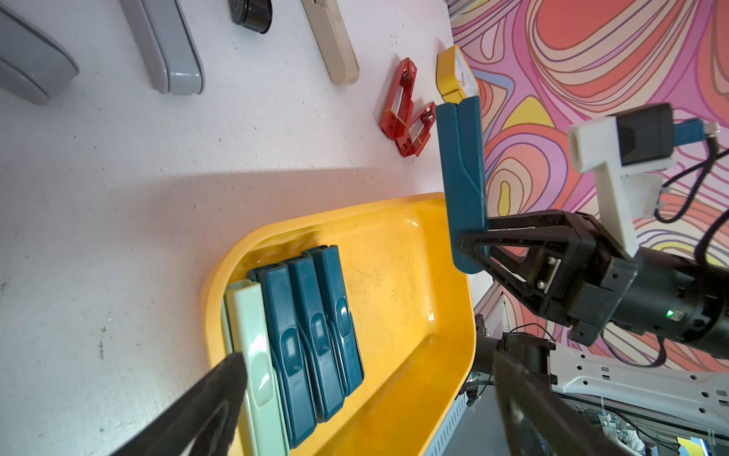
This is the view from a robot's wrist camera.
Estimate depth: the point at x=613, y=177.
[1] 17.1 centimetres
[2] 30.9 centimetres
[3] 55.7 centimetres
1

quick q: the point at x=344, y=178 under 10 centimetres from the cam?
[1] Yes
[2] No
2

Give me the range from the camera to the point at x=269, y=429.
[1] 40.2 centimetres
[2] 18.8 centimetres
2

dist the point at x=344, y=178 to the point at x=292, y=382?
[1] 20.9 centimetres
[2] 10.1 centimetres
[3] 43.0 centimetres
1

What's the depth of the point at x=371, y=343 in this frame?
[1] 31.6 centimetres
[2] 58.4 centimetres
1

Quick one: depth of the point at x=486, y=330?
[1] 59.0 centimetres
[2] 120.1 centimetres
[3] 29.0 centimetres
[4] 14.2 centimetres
1

